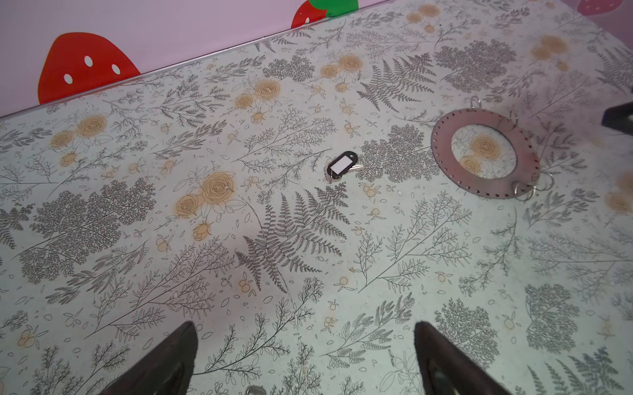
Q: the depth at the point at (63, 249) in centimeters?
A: 25.6
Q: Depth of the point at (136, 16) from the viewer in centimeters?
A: 33.0
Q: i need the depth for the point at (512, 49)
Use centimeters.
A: 38.3
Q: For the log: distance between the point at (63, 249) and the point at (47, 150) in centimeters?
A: 15.3
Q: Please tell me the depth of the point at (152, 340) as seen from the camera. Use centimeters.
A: 22.1
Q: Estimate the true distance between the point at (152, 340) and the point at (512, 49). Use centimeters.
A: 65.7
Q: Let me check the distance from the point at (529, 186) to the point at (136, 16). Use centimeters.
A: 59.3
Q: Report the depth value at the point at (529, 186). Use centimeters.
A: 28.3
